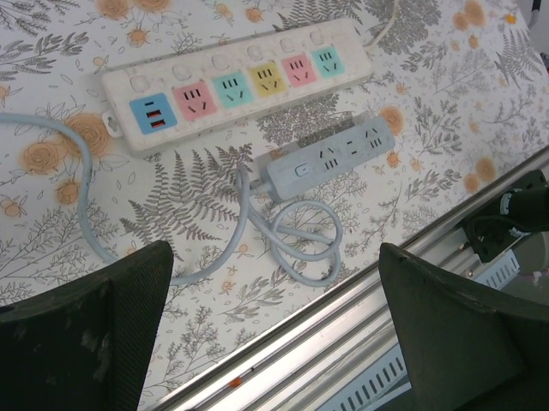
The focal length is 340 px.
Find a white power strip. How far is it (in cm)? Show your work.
Position in the image: (177, 98)
Edge pixels: (227, 45), (251, 118)
Apparent span = √((251 - 227)² + (118 - 45)²) = 77 px
Physical span ≈ 8.0 cm
Distance from the camera = focal length · physical span / apparent span = 340 · 8.0 / 77 = 35.3 cm
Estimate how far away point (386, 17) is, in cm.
47.6
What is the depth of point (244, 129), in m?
0.375
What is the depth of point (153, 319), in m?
0.126
